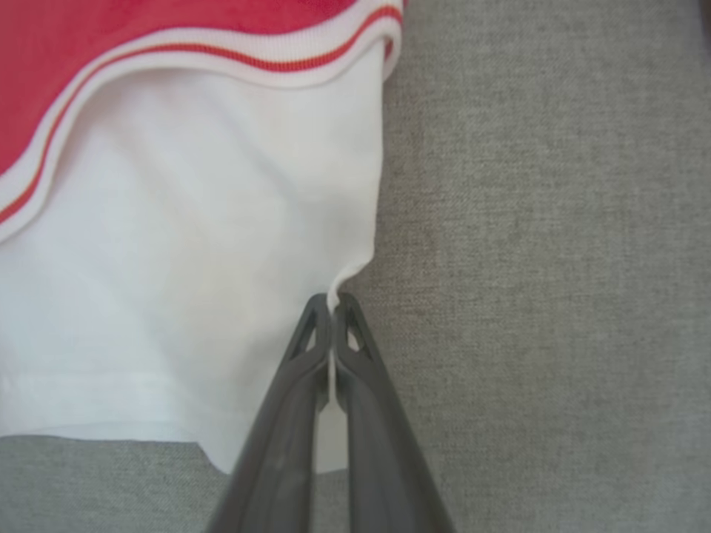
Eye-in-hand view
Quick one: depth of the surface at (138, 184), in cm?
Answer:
About 9.8 cm.
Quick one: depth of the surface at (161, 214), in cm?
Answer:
About 9.8 cm.
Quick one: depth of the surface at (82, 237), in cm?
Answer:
About 9.9 cm.
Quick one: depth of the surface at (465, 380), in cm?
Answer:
About 10.5 cm.
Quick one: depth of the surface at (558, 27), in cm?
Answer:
About 10.1 cm.
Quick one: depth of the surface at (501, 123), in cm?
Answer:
About 10.1 cm.
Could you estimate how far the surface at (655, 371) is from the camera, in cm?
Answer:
About 10.3 cm.
